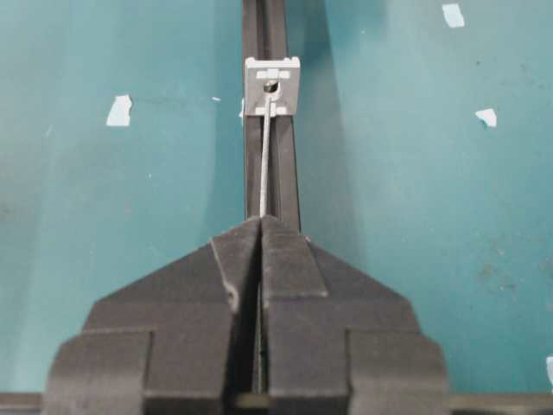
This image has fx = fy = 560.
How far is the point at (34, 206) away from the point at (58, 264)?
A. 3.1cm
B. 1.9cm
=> A
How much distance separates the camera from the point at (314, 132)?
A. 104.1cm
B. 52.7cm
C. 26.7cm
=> C
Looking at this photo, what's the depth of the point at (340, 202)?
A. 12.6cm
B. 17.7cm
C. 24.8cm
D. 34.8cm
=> C
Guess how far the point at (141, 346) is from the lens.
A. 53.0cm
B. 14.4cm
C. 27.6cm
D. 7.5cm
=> D
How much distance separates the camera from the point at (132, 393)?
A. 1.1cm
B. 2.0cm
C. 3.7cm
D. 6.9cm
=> D
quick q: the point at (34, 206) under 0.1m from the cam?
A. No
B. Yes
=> A
